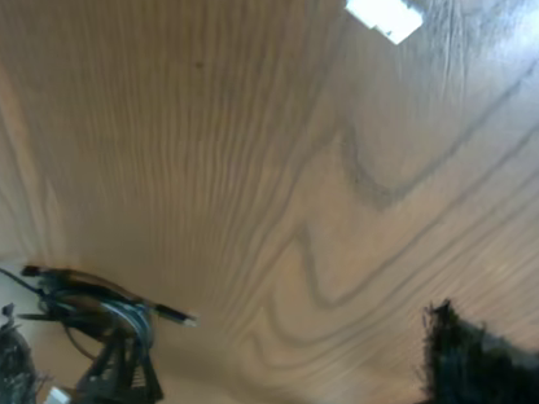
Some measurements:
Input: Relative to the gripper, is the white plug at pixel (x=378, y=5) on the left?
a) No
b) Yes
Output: a
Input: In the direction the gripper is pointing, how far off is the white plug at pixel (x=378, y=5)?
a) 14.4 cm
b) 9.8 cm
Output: b
